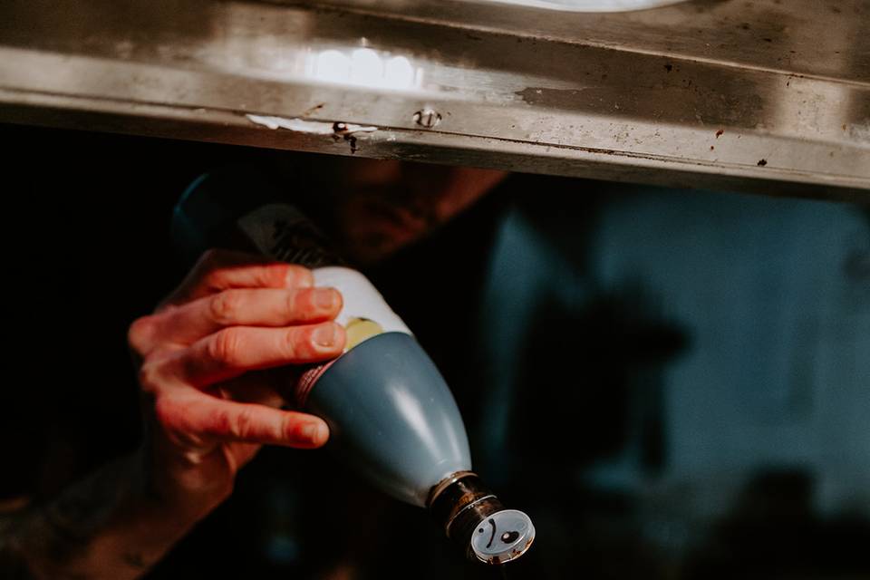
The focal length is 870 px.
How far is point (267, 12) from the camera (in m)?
0.353
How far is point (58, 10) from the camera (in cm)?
33.4
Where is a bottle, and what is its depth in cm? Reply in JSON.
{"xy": [368, 372], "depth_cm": 44.4}
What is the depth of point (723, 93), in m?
0.396
